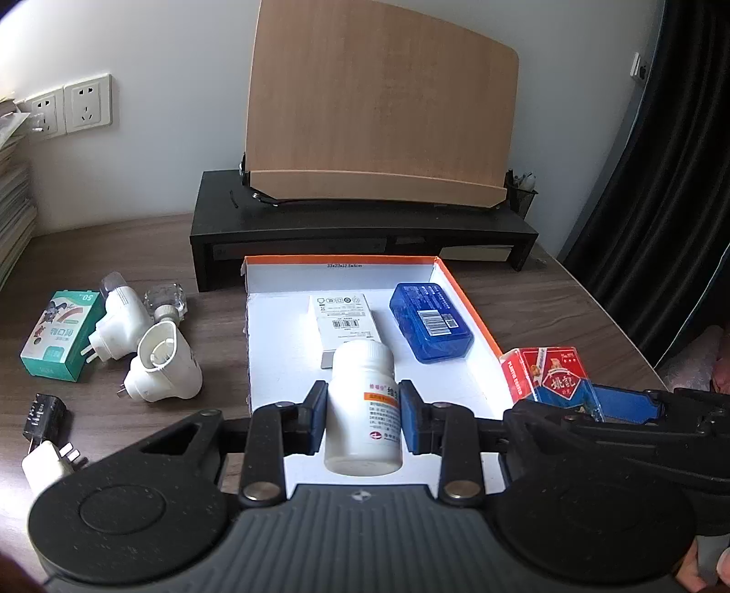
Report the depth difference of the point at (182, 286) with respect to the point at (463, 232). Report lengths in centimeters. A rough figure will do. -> approximately -7 cm
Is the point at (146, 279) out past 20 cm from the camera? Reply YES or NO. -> YES
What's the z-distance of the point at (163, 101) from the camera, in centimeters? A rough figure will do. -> approximately 37 cm
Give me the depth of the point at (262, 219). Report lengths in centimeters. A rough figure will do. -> approximately 36 cm
